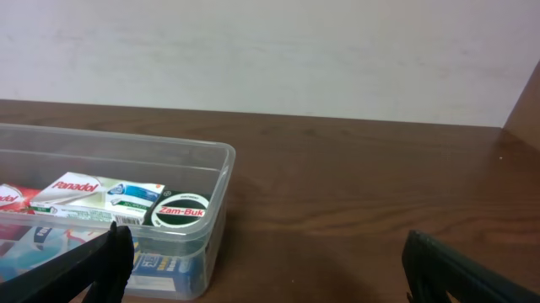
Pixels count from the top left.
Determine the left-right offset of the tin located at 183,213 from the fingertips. left: 8.3 centimeters
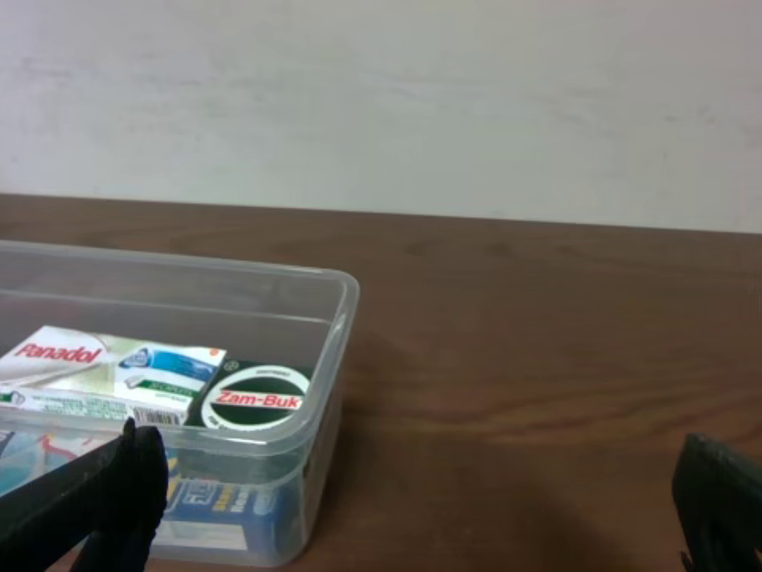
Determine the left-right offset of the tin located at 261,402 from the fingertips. left: 8.4 centimeters
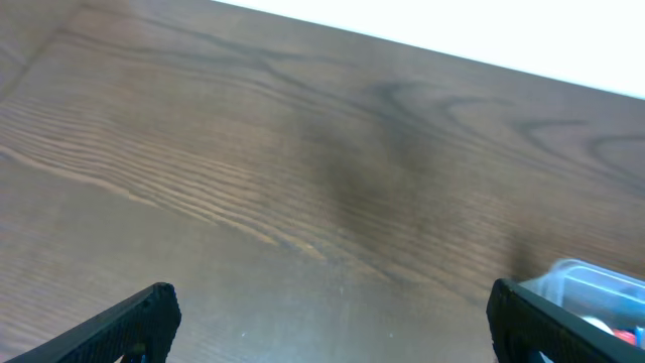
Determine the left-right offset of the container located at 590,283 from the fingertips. right: 30.0 centimeters
